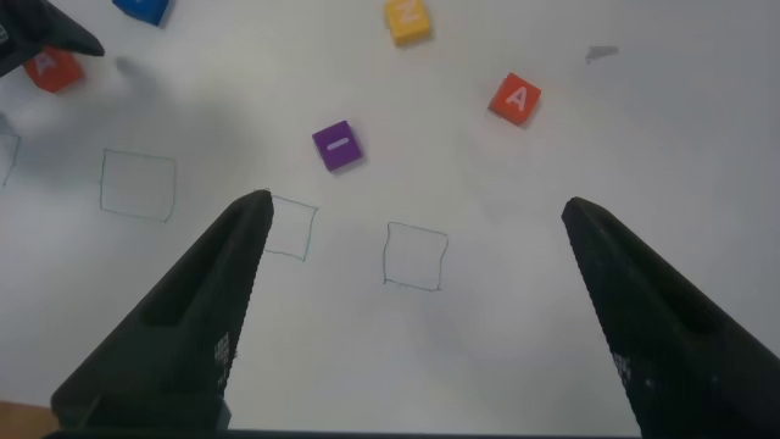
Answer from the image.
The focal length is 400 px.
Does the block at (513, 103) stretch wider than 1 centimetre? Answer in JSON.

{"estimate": true}

